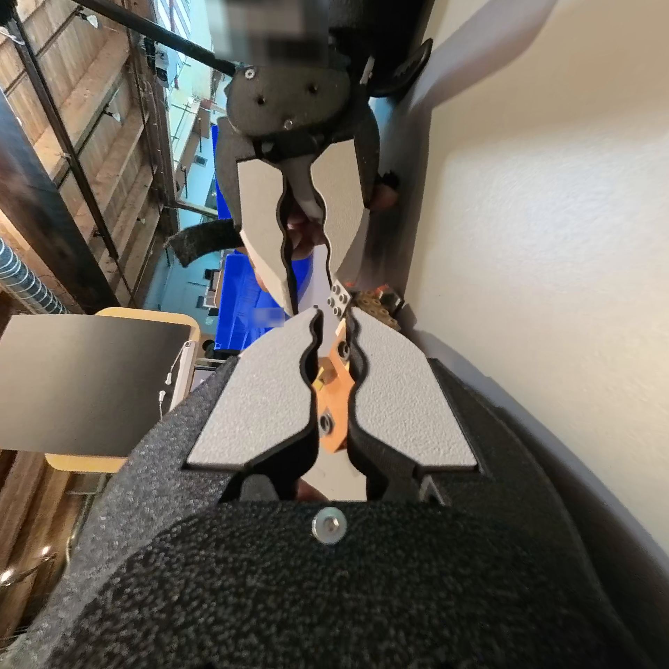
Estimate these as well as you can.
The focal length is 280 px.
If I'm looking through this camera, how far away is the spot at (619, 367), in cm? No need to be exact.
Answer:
approx. 7 centimeters
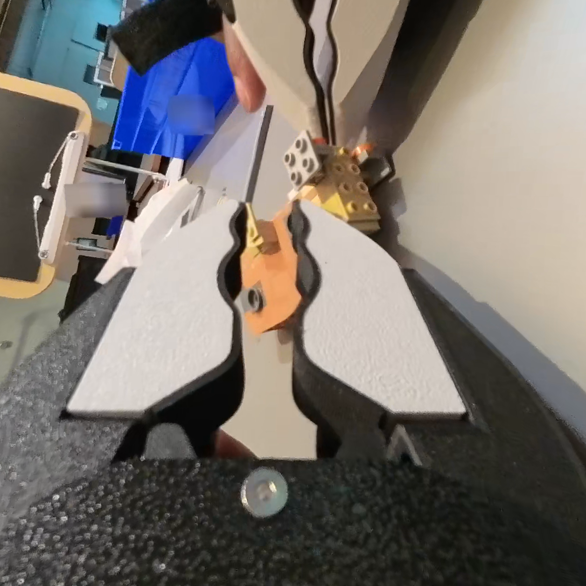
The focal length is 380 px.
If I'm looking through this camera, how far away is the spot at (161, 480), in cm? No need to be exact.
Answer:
approx. 5 centimeters
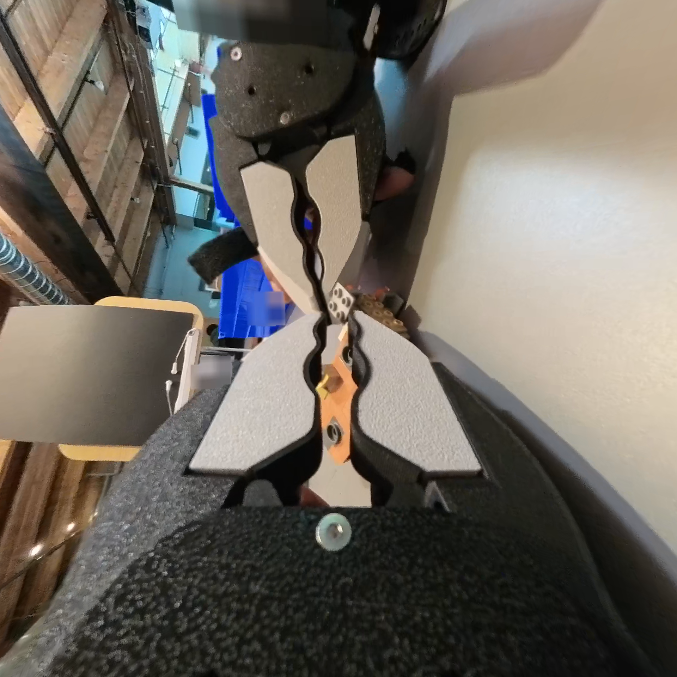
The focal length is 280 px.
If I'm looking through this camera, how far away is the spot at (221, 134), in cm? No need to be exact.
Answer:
approx. 15 centimeters
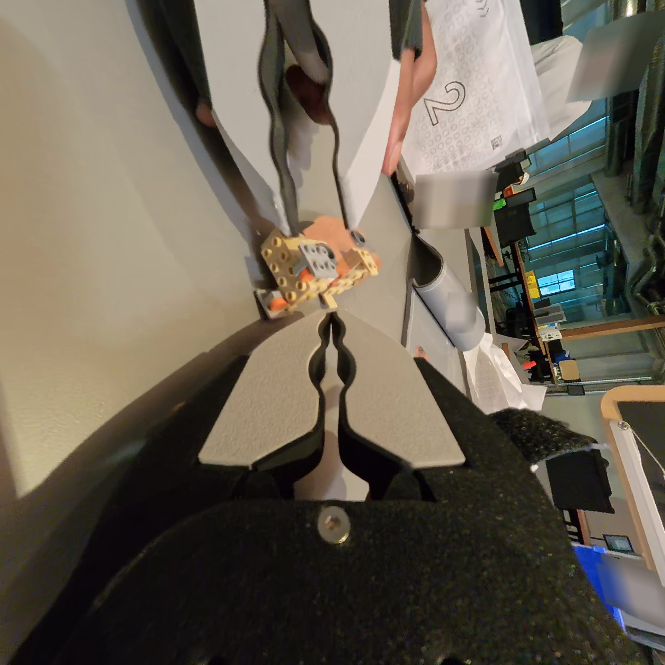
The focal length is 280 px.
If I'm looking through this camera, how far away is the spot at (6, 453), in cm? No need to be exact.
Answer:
approx. 7 centimeters
